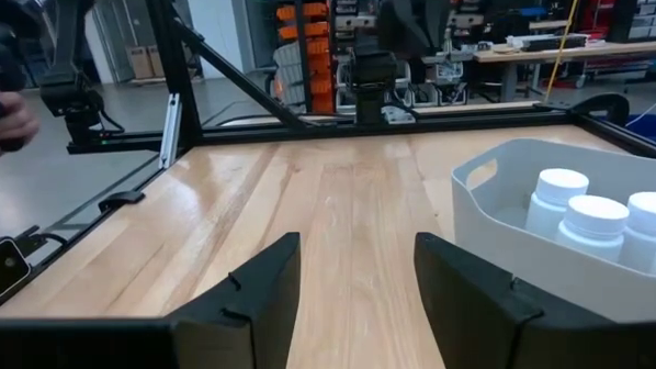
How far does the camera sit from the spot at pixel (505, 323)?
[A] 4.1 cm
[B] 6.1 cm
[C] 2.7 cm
[B]
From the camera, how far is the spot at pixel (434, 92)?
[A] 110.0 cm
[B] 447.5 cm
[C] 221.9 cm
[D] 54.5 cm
[C]
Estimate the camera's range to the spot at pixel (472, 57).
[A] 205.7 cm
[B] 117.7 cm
[A]
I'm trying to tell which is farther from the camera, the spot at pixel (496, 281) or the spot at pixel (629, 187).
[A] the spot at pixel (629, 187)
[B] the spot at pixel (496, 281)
[A]
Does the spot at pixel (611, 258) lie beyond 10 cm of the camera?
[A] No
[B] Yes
[B]
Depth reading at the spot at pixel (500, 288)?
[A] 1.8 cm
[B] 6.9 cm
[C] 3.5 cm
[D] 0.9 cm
[B]
